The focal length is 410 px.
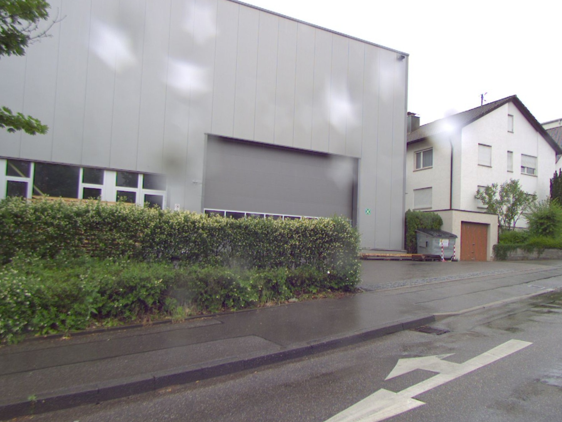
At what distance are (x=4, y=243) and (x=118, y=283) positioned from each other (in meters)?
2.28

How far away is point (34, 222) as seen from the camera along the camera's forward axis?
673 centimetres

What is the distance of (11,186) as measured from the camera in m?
17.4

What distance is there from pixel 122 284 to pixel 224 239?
2460 mm

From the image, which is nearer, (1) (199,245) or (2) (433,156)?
(1) (199,245)

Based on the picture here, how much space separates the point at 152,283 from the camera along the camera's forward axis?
6087 millimetres

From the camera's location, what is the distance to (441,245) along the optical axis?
2142 centimetres

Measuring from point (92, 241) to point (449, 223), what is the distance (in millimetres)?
20269

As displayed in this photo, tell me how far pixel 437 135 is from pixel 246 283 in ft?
82.0

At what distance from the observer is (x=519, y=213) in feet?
82.7

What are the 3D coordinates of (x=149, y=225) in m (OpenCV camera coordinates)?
(-2.34, 0.25, 7.30)

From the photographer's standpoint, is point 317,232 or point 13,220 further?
point 317,232

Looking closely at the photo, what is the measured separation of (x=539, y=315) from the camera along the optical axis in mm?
22631

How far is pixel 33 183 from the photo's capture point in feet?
49.0

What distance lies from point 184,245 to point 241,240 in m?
1.12

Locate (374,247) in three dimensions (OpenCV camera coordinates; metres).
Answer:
(4.77, 1.81, 21.13)

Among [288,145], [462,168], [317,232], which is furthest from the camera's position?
[462,168]

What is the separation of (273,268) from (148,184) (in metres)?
10.2

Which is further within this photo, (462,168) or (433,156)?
(433,156)

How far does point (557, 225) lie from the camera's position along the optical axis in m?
22.6

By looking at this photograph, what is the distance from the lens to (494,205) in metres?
25.9

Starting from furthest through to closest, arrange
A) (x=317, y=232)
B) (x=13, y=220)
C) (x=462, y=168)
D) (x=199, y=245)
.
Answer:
(x=462, y=168)
(x=317, y=232)
(x=199, y=245)
(x=13, y=220)

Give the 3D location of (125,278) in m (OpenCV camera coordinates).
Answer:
(-2.25, 0.94, 5.93)
